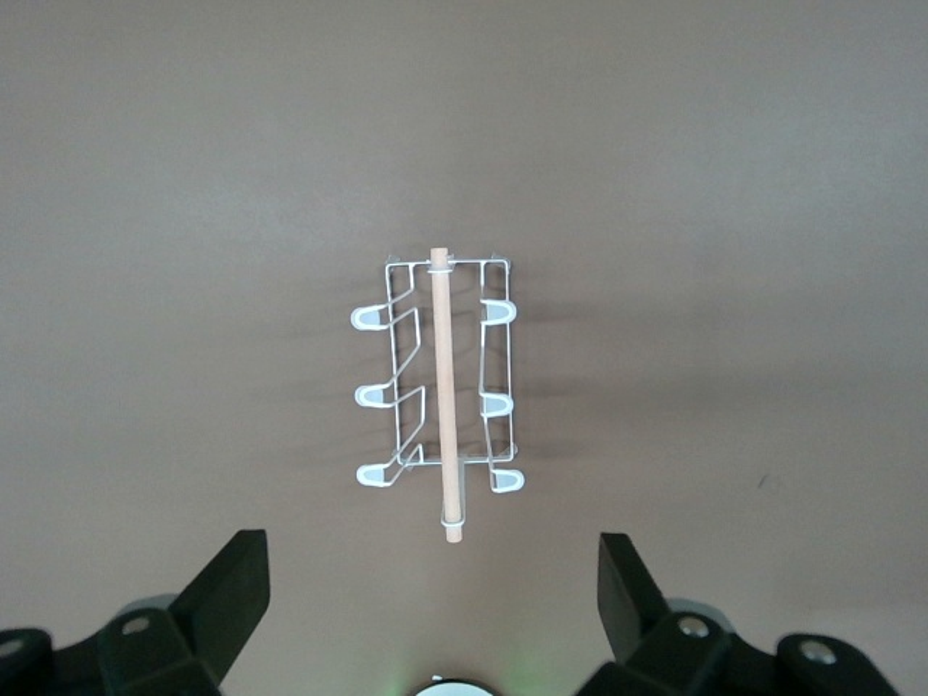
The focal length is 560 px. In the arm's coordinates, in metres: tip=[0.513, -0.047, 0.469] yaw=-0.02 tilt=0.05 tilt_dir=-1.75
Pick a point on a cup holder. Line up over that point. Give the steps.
Cup holder: at (496, 312)
Going straight down, the gripper lands at: (463, 352)
Offset right in the image ≈ 0.034 m
Offset up in the image ≈ 0.050 m
Image right, in the arm's axes = (cos(yaw), sin(yaw)) = (cos(-0.02), sin(-0.02)) = (1.000, -0.020)
Image up, in the arm's axes = (-sin(yaw), cos(yaw)) = (0.020, 1.000)
Move = offset right · image right + offset up · image up = 0.034 · (1.000, -0.020) + 0.050 · (0.020, 1.000) = (0.035, 0.049) m
Goal = tip + move = (0.513, -0.047) + (0.035, 0.049) = (0.548, 0.002) m
Distance to move = √(0.035² + 0.049²) = 0.060 m
Lined up already (within 0.02 m)? 0.060 ≥ 0.02, so no
